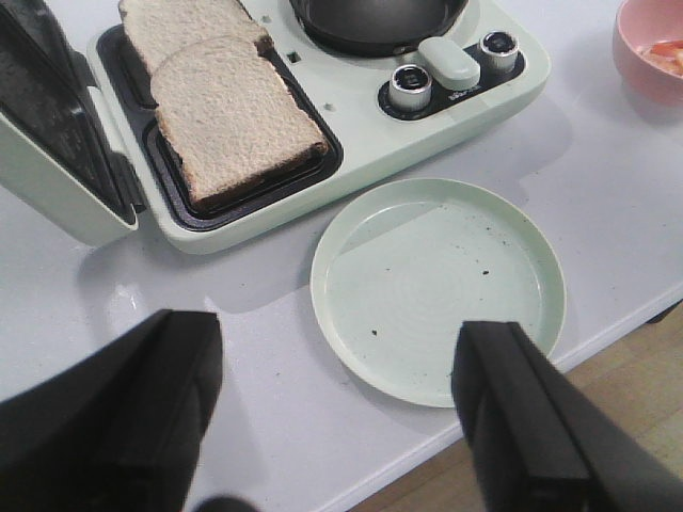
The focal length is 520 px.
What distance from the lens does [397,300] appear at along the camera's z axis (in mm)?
398

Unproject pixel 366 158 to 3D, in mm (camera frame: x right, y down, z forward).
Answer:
(18, -56, 398)

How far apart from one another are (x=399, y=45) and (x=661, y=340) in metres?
1.05

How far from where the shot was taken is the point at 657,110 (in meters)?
0.49

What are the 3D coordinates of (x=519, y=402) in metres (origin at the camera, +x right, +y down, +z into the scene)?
(0.028, 0.027, 0.085)

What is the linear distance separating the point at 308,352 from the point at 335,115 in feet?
0.61

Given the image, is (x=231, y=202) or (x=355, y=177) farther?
(x=355, y=177)

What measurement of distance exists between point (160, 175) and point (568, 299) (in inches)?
12.62

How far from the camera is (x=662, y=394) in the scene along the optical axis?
1.10 meters

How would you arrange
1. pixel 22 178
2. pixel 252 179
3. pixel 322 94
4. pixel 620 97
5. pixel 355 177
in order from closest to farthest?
pixel 22 178 < pixel 252 179 < pixel 355 177 < pixel 322 94 < pixel 620 97

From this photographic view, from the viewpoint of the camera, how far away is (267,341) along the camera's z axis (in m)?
0.39

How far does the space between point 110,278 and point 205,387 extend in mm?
356

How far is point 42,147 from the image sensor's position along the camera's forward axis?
0.26 metres

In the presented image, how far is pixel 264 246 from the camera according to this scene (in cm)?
42.8

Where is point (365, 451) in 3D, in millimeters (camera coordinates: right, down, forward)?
(15, 145, 348)

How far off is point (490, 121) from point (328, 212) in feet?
0.51

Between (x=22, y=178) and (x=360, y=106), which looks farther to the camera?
(x=360, y=106)

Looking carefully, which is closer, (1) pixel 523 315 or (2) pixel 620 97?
(1) pixel 523 315

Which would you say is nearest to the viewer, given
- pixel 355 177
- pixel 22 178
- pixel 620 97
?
pixel 22 178

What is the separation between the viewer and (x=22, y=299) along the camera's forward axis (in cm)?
41.4

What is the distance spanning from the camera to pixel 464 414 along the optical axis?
10.5 centimetres

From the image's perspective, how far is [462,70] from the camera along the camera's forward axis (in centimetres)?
38.5

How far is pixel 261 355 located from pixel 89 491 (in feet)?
1.03
